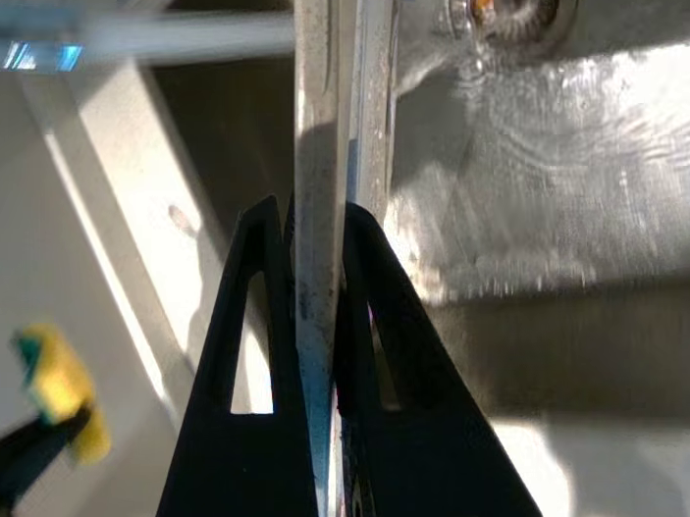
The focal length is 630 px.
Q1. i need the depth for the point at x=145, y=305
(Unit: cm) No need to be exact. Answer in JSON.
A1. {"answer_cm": 80}

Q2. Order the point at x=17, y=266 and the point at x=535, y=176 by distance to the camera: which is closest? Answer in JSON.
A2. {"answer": "point at x=535, y=176"}

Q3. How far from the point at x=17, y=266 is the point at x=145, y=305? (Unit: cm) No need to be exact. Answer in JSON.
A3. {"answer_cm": 17}

